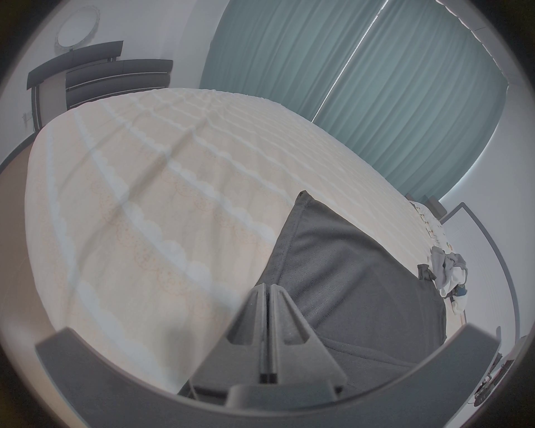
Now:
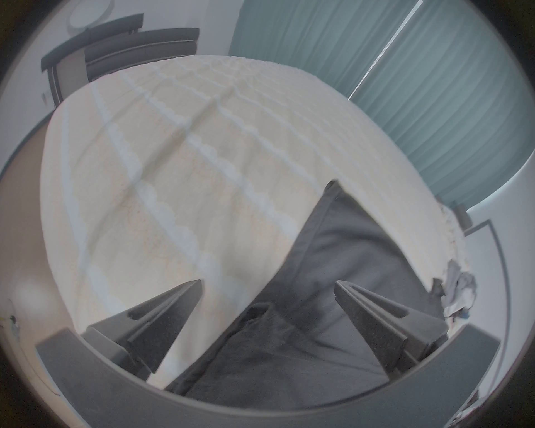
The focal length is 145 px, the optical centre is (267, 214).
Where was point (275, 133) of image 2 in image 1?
[246, 157]
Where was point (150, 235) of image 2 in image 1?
[140, 250]
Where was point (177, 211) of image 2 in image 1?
[164, 227]
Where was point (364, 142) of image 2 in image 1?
[328, 157]
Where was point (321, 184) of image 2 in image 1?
[292, 196]
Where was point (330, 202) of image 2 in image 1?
[302, 210]
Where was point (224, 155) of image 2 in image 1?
[203, 177]
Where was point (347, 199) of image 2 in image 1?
[317, 205]
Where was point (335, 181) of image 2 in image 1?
[304, 192]
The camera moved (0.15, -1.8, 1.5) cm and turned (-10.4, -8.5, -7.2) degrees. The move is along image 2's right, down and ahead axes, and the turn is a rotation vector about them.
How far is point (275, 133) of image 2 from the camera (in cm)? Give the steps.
Match in image 1: (246, 157)
Lens distortion: too large to triangulate
Estimated depth ≈ 20.4 cm
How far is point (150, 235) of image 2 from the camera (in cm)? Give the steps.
Match in image 1: (140, 250)
Lens distortion: too large to triangulate
Estimated depth ≈ 9.4 cm
